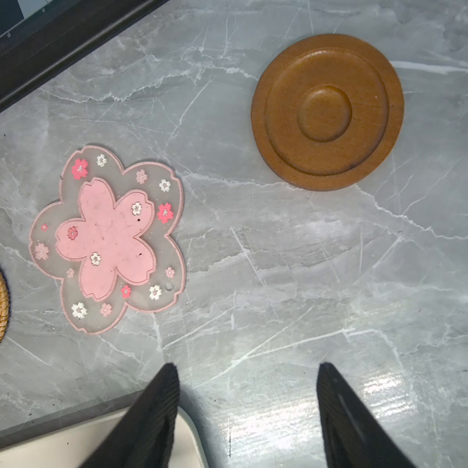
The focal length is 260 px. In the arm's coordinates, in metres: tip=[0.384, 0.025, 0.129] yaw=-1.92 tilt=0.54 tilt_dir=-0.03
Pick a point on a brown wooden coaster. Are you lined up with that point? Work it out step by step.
Brown wooden coaster: pixel (327, 112)
Where the gripper would land: (271, 300)
Error right in the image ~ 0.044 m
Error up in the image ~ 0.136 m
Image right, in the arm's axes = (cos(yaw), sin(yaw)) = (cos(-1.92), sin(-1.92)) = (-0.342, -0.940)
Image up, in the arm's axes = (-sin(yaw), cos(yaw)) = (0.940, -0.342)
Move = error right * image right + error up * image up = 0.044 * (-0.342, -0.940) + 0.136 * (0.940, -0.342) = (0.113, -0.088) m
Target = tip + move = (0.384, 0.025) + (0.113, -0.088) = (0.497, -0.063) m
Length of the move = sqrt(0.113**2 + (-0.088)**2) = 0.143 m
Lined up (within 0.02 m)? 0.143 >= 0.02, so no
